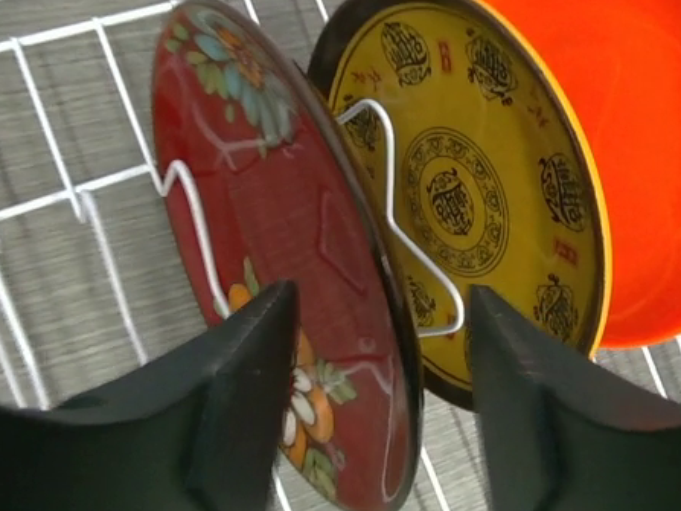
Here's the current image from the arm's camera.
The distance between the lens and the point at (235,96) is 6in.
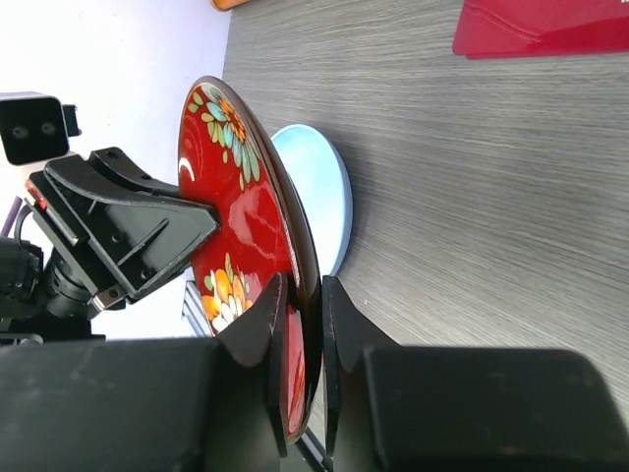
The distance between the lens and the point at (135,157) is 26in.
